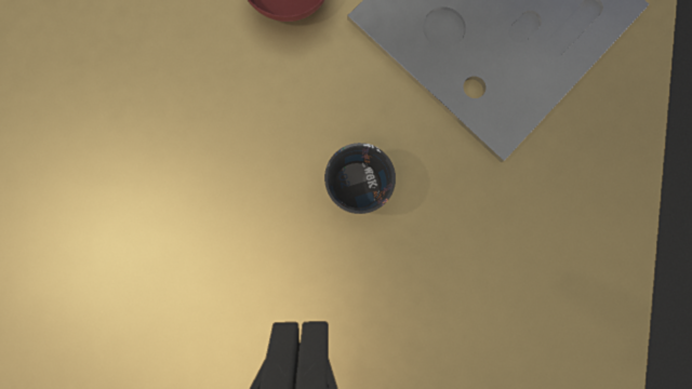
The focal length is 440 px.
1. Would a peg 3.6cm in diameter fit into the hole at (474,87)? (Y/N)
N
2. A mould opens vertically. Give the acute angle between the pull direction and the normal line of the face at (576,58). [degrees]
About 0 deg
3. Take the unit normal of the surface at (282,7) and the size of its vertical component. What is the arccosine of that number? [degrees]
About 0 deg
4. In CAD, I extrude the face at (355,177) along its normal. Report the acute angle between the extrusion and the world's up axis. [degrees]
About 0 deg
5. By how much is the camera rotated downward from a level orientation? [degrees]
About 84 deg
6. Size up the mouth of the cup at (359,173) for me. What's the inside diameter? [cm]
About 5.4cm
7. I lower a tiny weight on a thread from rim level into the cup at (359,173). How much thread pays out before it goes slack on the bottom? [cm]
About 4.8cm
